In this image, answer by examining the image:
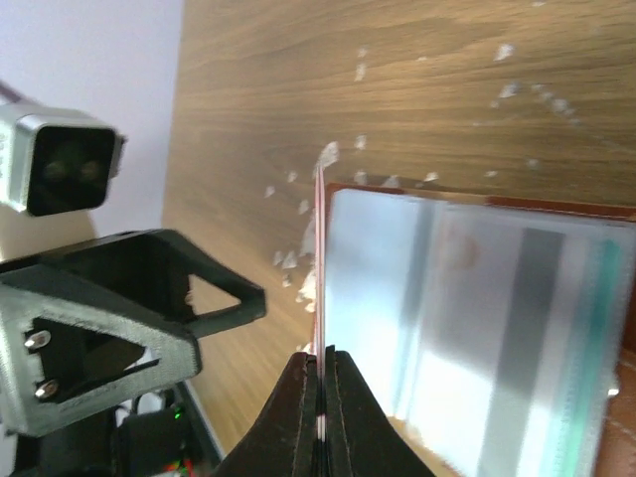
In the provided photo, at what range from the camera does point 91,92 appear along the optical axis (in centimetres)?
53.9

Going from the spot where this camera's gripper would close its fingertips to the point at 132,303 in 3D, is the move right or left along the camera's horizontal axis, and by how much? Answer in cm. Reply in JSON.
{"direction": "left", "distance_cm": 7.3}

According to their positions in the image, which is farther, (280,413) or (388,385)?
(388,385)

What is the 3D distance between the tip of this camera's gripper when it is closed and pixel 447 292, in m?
0.07

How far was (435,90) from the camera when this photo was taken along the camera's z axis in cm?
16.6

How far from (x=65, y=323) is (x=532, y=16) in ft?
0.68

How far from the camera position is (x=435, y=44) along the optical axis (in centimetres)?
16.7

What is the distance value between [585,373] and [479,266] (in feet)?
0.14

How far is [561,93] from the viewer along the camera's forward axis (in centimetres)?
12.4

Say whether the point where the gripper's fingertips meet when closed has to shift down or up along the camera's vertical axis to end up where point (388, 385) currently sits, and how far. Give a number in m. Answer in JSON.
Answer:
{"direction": "down", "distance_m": 0.031}

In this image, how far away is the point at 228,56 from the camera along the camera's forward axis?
37.8cm

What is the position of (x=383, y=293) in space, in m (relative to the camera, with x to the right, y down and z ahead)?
(0.028, 0.024, 0.172)

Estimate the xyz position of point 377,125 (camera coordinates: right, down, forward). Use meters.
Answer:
(0.029, -0.058, 0.196)

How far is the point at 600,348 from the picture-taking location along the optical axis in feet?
0.34

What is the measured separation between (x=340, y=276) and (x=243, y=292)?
0.05m

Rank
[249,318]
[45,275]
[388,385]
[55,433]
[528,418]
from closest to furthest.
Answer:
[528,418] < [45,275] < [388,385] < [249,318] < [55,433]

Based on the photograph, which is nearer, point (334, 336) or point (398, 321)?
point (398, 321)

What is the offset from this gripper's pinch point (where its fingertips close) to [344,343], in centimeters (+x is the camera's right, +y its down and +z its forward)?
(1.2, 1.9, 9.8)

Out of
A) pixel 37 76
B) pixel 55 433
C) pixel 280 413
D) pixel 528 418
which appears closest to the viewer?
pixel 280 413

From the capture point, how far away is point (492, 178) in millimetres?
143

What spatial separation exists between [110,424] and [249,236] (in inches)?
9.47

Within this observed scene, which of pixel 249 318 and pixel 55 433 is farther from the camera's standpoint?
pixel 55 433

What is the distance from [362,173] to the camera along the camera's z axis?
0.20m

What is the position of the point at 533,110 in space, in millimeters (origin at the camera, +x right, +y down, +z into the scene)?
(73, -44, 131)

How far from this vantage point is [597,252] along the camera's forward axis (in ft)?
0.34

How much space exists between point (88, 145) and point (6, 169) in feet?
0.10

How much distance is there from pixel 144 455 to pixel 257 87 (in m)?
0.36
